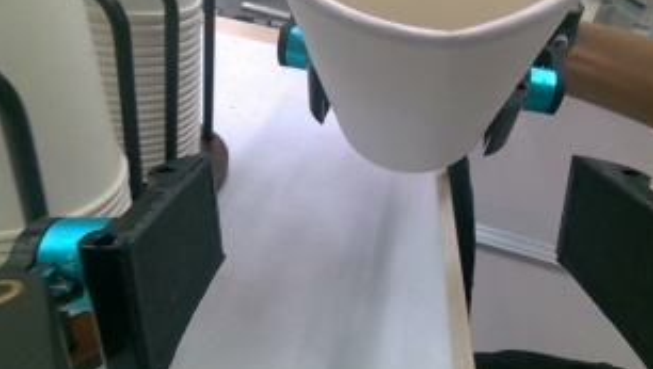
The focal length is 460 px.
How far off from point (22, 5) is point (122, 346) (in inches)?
4.30

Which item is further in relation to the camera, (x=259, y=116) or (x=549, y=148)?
(x=549, y=148)

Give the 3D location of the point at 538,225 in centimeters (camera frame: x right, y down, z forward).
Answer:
(67.0, 12.8, 142.8)

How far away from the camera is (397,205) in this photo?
0.312m

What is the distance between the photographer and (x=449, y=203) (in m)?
0.325

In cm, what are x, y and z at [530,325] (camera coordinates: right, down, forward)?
(48.5, 33.5, 108.1)

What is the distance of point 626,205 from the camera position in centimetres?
7.7

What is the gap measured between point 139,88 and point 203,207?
0.159 m

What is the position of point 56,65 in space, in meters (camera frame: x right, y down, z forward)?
(-0.084, -0.037, 0.147)

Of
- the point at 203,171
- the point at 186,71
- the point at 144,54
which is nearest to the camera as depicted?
the point at 203,171

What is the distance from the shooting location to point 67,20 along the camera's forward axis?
0.478 ft

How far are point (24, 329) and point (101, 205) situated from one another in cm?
12.8

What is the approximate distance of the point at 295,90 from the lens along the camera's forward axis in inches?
17.20

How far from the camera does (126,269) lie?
69 millimetres

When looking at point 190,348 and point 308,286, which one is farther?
point 308,286

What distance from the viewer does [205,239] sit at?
0.098 meters

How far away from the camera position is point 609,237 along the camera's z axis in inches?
3.13

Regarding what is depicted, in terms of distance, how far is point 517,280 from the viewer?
120.3 cm

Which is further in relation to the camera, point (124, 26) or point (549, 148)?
point (549, 148)

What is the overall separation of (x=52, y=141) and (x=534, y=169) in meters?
1.805

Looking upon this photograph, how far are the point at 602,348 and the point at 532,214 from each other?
1.680ft

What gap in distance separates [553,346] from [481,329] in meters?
0.172

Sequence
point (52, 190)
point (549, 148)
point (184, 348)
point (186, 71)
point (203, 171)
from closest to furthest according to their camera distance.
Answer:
point (203, 171) < point (52, 190) < point (184, 348) < point (186, 71) < point (549, 148)
